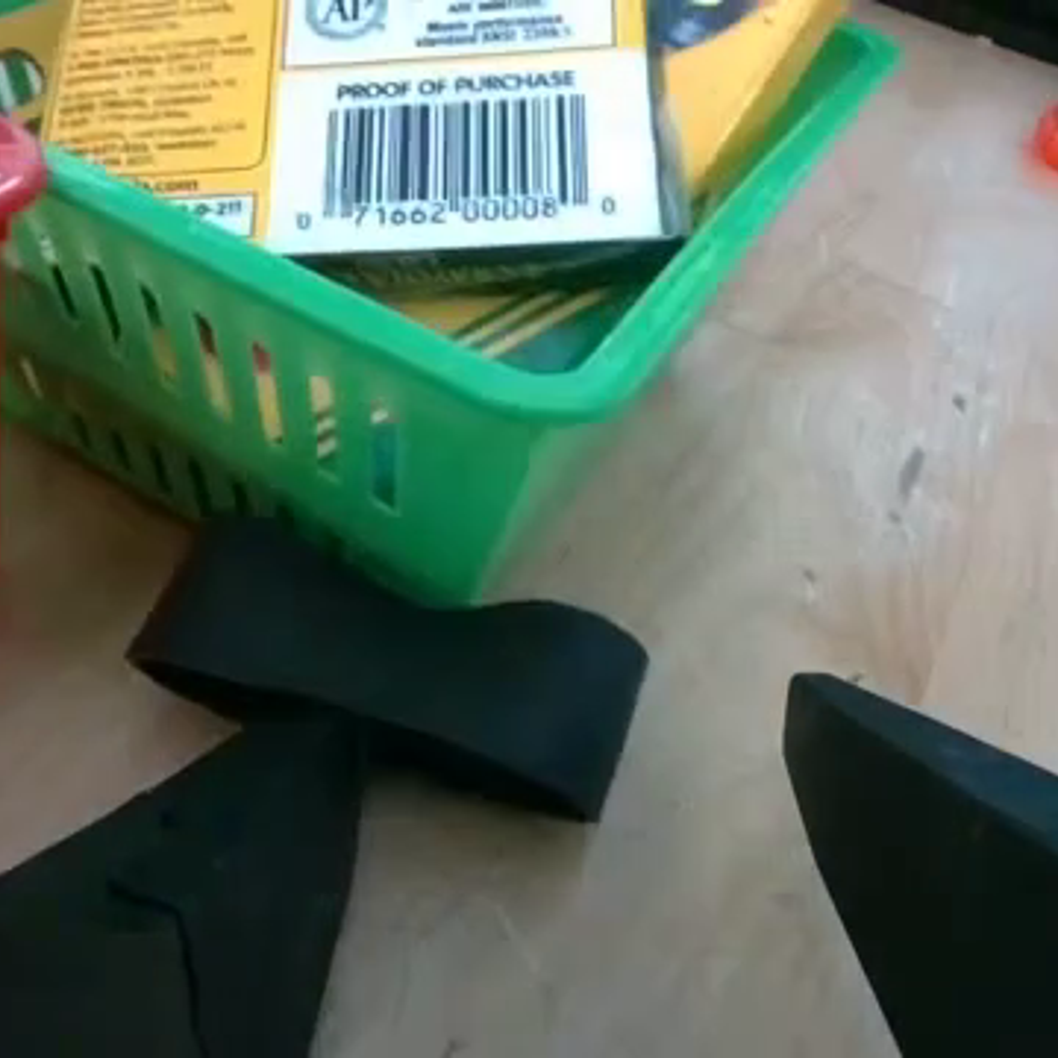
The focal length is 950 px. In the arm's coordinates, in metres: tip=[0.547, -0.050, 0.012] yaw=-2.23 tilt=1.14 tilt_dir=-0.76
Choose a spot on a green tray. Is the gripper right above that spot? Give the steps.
Green tray: at (456, 398)
Spot straight below the gripper: (577, 703)
Gap right in the image ≈ -0.022 m
Gap up in the image ≈ -0.004 m
Image right, in the arm's axes = (cos(yaw), sin(yaw)) = (cos(-2.23), sin(-2.23)) = (-0.612, -0.790)
Image up, in the arm's axes = (-sin(yaw), cos(yaw)) = (0.790, -0.612)
Move = gap right * image right + gap up * image up = -0.022 * (-0.612, -0.790) + (-0.004) * (0.790, -0.612) = (0.010, 0.020) m
Target = tip + move = (0.547, -0.050) + (0.010, 0.020) = (0.557, -0.030) m
Length of the move = sqrt(0.010^2 + 0.020^2) = 0.022 m
Lined up (within 0.02 m)? 0.022 >= 0.02, so no
